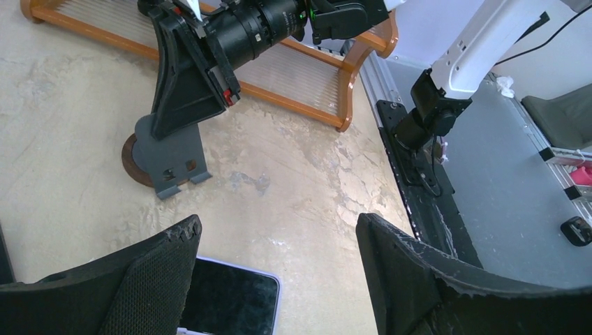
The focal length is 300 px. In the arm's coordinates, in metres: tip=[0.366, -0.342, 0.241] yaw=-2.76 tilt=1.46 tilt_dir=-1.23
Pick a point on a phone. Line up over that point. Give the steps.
Phone: at (230, 301)
Where the gripper would land: (224, 307)
Gap right in the image: about 0.006 m
Gap up in the image: about 0.006 m
Image right, in the arm's axes = (cos(yaw), sin(yaw)) = (cos(-2.76), sin(-2.76)) = (-0.928, -0.372)
Image up, in the arm's axes = (-sin(yaw), cos(yaw)) = (0.372, -0.928)
Move = gap right * image right + gap up * image up = 0.006 * (-0.928, -0.372) + 0.006 * (0.372, -0.928) = (-0.003, -0.008) m
New position = tip + move = (0.366, -0.342) + (-0.003, -0.008) = (0.363, -0.350) m
Length of the move = sqrt((-0.003)^2 + (-0.008)^2) = 0.009 m
Lined up already (within 0.02 m)? 0.009 < 0.02, so yes
